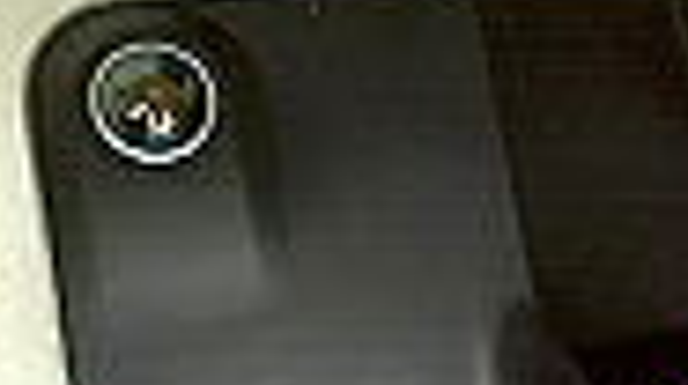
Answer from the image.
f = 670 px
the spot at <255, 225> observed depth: 13 in
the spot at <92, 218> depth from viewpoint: 13 in
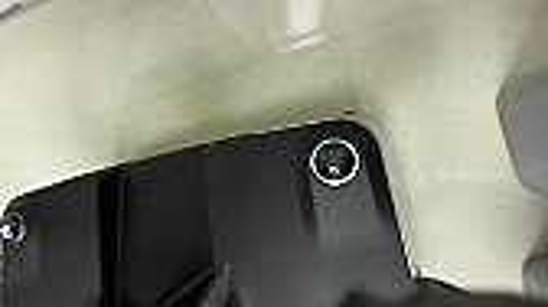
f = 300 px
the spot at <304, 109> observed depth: 26 in
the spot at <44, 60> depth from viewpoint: 35 in
